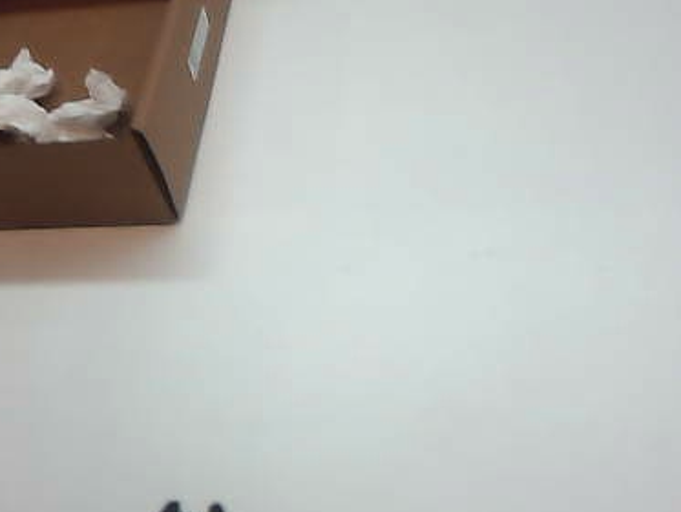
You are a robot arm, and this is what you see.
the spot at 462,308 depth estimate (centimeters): 33.3
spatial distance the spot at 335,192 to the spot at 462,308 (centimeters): 8.2
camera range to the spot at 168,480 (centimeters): 31.0
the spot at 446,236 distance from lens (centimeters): 35.3
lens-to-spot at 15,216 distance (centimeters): 37.9
